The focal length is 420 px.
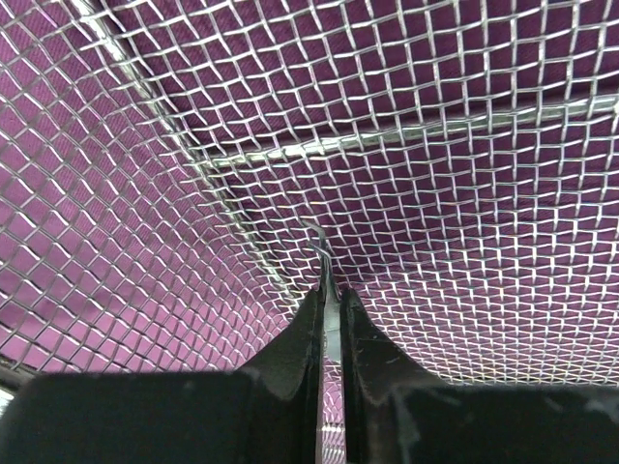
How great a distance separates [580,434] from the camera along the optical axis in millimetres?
29

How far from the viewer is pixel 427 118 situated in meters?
0.09

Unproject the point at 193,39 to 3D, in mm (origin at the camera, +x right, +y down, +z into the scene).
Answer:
(-25, -42, 91)

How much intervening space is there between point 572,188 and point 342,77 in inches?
2.50

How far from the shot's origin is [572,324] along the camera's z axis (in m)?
0.14

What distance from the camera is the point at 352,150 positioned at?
0.346 feet

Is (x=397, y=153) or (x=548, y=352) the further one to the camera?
(x=548, y=352)

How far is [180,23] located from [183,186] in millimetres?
47

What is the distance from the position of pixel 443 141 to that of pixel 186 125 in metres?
0.07

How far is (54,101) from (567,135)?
115mm

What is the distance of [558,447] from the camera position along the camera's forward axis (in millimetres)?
28

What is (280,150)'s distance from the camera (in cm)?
11.1

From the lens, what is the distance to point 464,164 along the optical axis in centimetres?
10.2

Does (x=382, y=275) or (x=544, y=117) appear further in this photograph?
(x=382, y=275)

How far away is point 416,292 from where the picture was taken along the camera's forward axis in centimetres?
15.0

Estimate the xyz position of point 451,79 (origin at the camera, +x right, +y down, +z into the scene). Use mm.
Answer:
(30, -32, 85)

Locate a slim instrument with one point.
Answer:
(325, 269)

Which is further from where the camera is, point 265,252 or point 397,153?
point 265,252
